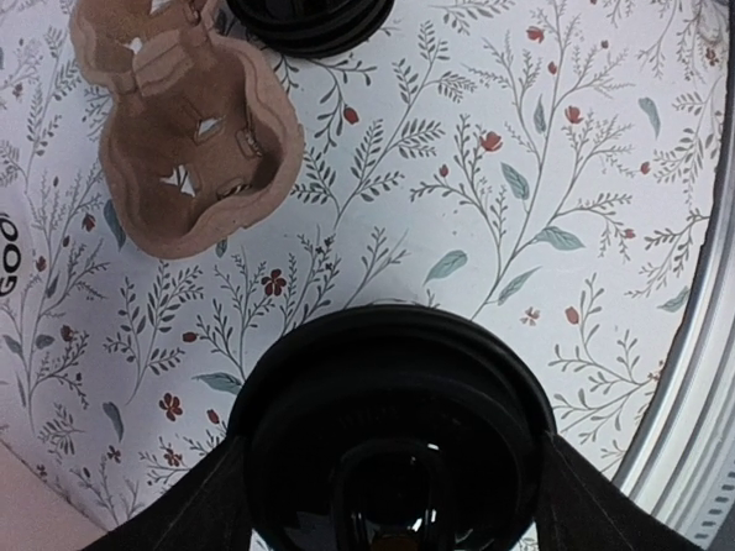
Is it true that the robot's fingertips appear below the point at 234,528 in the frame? no
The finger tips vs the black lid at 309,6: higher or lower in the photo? lower
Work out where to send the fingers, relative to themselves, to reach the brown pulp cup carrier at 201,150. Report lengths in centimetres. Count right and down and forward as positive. (-11.2, -4.2, 16.5)
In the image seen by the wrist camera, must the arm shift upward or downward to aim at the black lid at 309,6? up
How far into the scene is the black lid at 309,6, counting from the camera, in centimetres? 19.2
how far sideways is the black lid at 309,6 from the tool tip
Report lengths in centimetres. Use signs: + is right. -4.4
